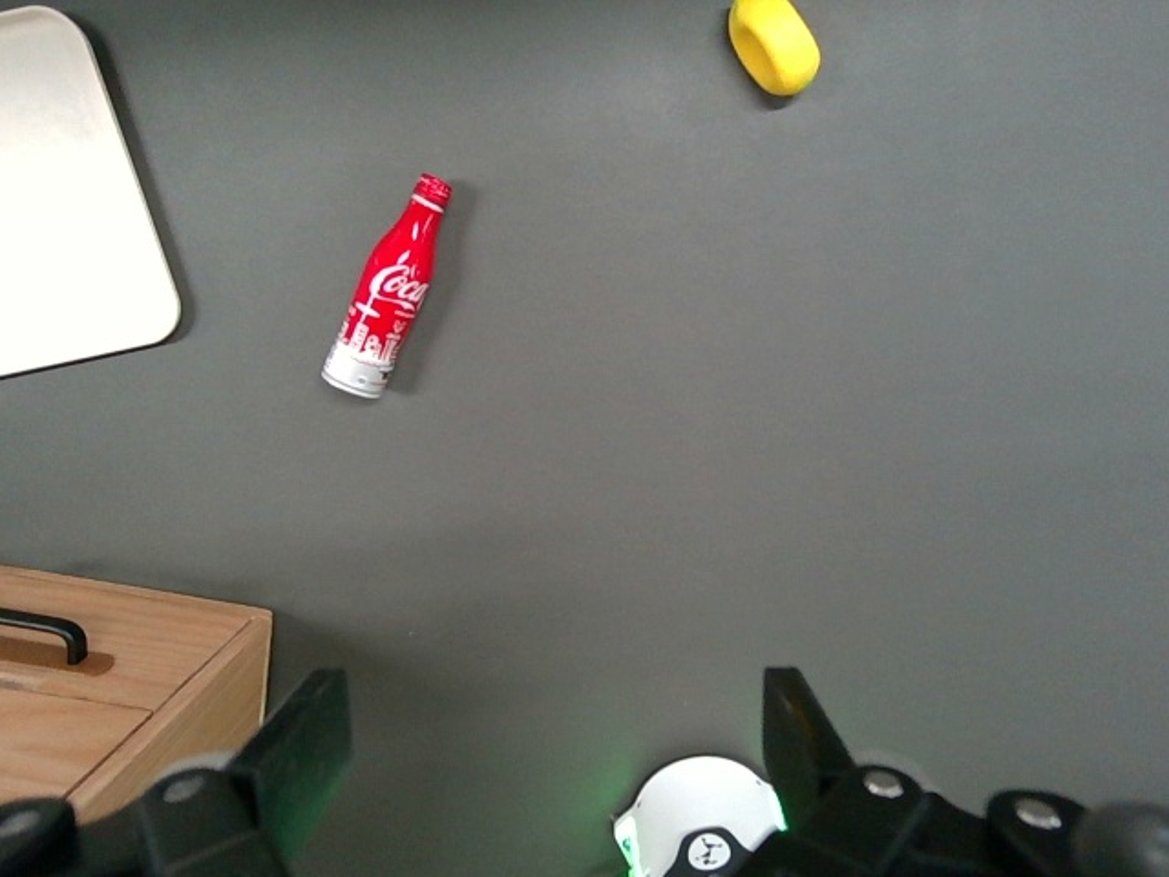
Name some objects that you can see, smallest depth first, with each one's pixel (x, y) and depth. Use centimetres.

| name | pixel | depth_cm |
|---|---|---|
| yellow object | [771, 39] | 52.5 |
| wooden drawer box | [165, 678] | 55.3 |
| red coca-cola bottle | [391, 289] | 56.3 |
| white tray | [84, 273] | 60.0 |

